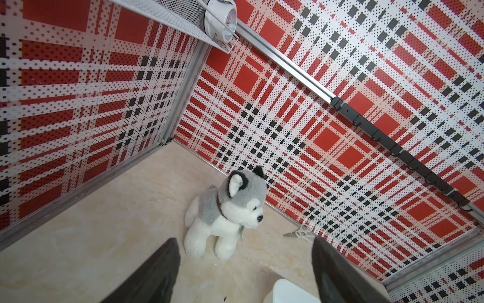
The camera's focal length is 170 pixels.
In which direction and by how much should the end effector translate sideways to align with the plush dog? left by 4 cm
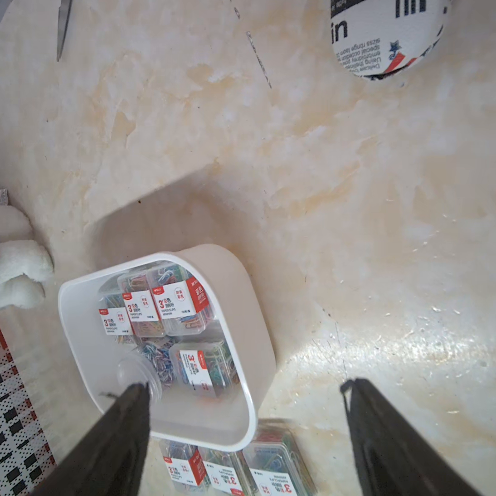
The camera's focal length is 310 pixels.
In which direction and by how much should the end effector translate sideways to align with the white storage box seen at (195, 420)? left by 5 cm
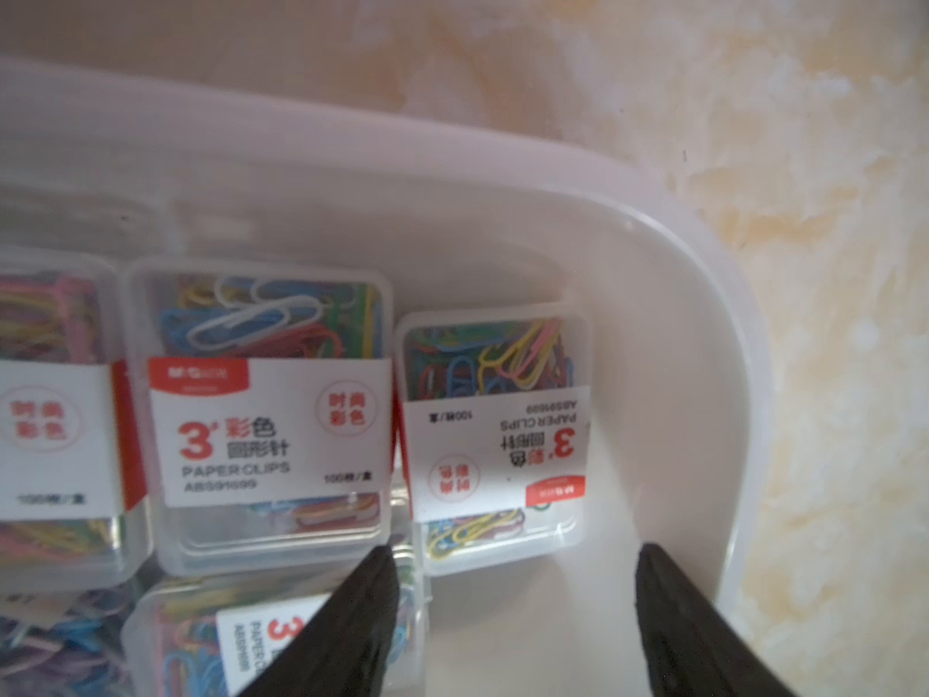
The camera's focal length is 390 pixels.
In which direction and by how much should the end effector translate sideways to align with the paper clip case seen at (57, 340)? left by 9 cm
